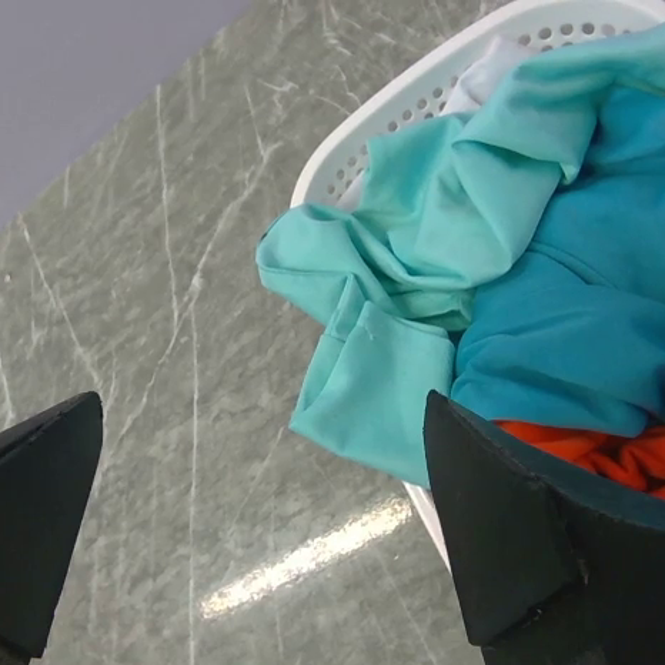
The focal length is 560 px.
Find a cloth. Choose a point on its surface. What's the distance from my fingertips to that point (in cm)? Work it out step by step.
Where the fingertips would meet: at (260, 409), depth ≈ 14.9 cm
Cloth: at (460, 186), depth ≈ 29.9 cm
Forward = object depth - fingertip depth = 29.9 - 14.9 = 15.0 cm
Right of the fingertips ≈ 10.2 cm
Down from the fingertips ≈ -10.1 cm
Distance = √(forward² + right² + down²) = √(15.0² + 10.2² + (-10.1)²) = 20.8 cm
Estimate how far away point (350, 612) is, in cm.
36.6
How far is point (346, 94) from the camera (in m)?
0.492
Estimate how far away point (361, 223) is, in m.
0.345
